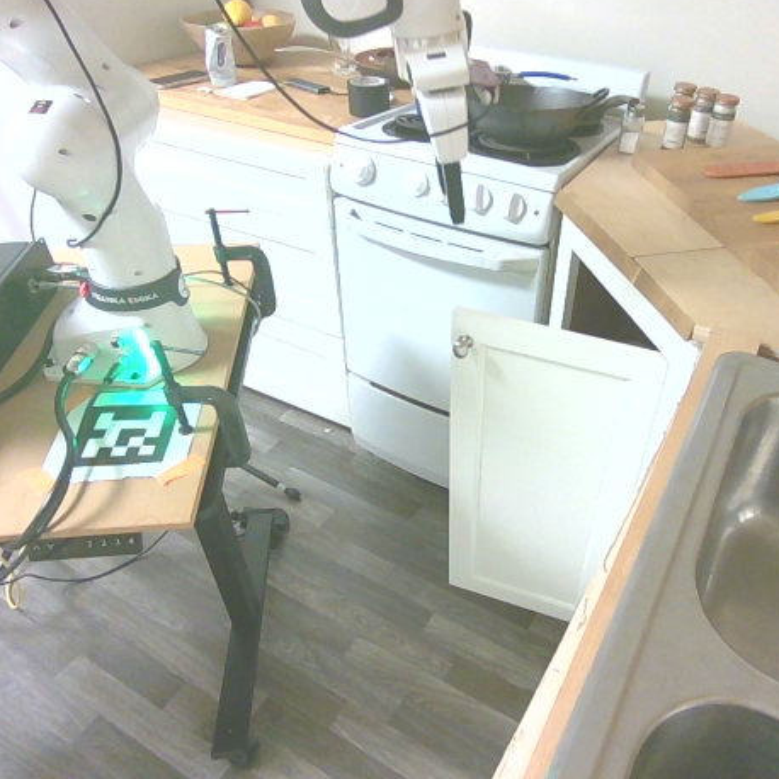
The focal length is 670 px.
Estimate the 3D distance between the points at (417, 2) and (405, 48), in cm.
5.1
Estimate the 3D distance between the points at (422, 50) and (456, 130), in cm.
9.7
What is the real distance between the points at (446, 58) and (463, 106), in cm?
5.5
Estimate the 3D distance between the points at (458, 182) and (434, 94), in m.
0.12
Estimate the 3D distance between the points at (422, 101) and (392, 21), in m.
0.09
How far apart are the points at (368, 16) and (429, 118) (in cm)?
12.0
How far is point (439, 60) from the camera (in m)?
0.75
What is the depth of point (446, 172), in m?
0.83
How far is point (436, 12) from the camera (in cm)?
74.1
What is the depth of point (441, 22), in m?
0.75
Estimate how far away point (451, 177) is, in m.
0.84
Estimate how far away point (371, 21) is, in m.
0.72
